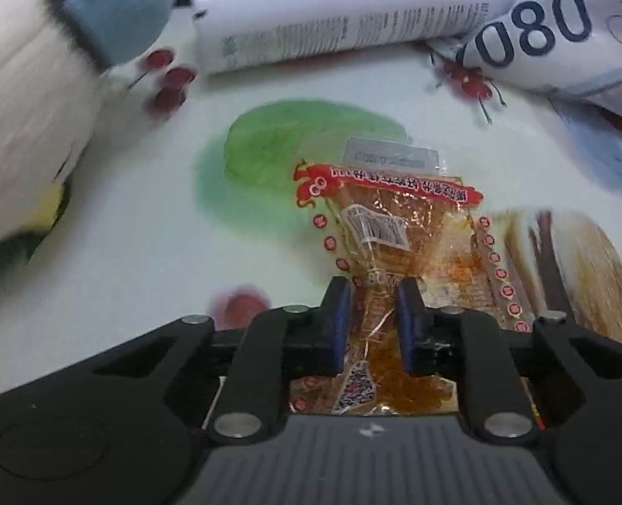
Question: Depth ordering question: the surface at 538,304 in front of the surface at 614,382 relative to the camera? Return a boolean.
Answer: False

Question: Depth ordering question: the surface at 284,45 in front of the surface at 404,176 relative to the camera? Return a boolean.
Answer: False

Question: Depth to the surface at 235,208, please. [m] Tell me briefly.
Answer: Estimated at 0.206 meters.

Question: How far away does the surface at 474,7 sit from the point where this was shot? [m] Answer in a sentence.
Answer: I'd say 0.232 meters.

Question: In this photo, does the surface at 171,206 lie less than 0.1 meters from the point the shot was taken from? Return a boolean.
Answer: False

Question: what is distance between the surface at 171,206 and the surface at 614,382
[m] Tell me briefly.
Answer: About 0.188 meters apart.

